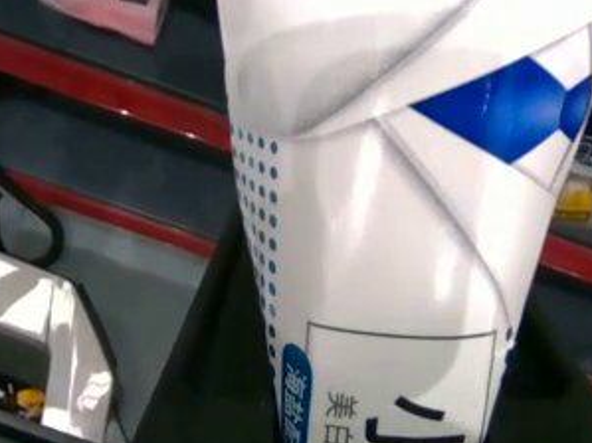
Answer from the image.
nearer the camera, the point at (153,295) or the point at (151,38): point at (151,38)
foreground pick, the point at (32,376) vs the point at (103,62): point at (103,62)
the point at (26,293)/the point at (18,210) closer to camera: point at (26,293)
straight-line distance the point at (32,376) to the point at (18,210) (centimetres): 35.6
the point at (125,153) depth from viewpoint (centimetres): 109.1
